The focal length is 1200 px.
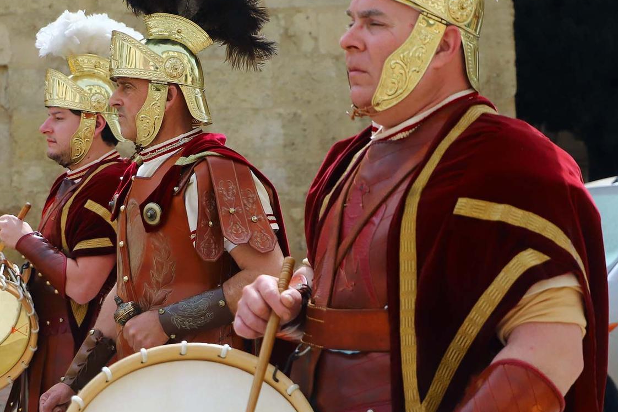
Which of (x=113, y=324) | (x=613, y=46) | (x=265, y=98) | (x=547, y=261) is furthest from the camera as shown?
(x=613, y=46)

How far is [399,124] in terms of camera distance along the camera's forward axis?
7.86ft

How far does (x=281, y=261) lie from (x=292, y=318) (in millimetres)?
1076

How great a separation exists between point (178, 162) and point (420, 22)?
1512 millimetres

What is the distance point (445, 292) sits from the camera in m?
2.16

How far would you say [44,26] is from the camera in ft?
31.7

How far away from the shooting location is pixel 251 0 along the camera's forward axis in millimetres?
4031

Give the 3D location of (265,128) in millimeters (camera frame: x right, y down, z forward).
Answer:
(-358, -631, 9833)

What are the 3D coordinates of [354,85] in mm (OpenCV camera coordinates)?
(88, -234, 2353)

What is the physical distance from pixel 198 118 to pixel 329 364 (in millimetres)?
1646

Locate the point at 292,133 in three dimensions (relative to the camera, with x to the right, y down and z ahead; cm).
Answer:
(-13, -59, 985)

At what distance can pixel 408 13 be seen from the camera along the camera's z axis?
2.28 metres

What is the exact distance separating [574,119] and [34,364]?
33.2 ft

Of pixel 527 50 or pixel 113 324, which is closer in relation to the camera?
pixel 113 324

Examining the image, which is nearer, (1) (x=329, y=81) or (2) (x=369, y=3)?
(2) (x=369, y=3)

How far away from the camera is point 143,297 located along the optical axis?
11.9 ft

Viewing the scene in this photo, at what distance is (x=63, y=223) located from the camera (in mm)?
4318

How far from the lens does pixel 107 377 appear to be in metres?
2.26

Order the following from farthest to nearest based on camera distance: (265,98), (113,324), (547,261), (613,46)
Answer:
(613,46), (265,98), (113,324), (547,261)

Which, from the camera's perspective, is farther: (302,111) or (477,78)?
(302,111)

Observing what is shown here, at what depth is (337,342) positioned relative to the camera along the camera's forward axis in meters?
2.32

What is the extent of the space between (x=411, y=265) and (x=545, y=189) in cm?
27

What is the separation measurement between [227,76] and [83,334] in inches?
225
